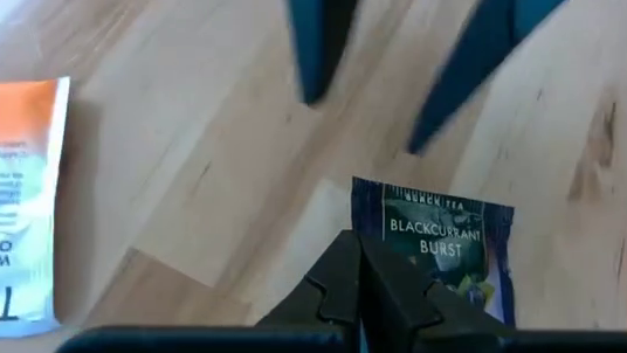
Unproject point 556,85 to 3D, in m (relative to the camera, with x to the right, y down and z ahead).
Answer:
(0.100, -0.037, 0.152)

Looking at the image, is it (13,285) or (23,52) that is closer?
(13,285)

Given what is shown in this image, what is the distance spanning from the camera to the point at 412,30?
153 mm

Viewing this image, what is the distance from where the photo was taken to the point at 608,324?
129 mm

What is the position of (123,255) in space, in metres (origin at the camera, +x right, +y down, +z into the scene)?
(-0.060, 0.025, 0.121)

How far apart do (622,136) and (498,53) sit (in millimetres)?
116

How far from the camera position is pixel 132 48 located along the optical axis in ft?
0.459

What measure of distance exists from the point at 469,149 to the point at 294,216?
71 mm

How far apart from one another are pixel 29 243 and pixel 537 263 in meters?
0.167

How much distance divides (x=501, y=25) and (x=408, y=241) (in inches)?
2.89

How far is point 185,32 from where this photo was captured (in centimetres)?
14.3

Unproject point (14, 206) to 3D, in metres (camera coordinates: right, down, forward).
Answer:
(-0.091, 0.009, 0.118)

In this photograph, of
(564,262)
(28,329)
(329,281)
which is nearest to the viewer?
(329,281)

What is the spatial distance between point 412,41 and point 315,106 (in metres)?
0.050

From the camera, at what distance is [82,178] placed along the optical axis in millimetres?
126

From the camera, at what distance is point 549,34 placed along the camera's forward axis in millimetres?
159

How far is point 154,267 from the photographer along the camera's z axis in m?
0.121

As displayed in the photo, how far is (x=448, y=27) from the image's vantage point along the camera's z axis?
6.09 inches

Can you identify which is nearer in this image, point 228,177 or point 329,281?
point 329,281

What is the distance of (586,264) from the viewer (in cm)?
13.4

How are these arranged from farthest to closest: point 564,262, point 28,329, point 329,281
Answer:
1. point 564,262
2. point 28,329
3. point 329,281

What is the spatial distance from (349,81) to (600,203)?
10.8 cm
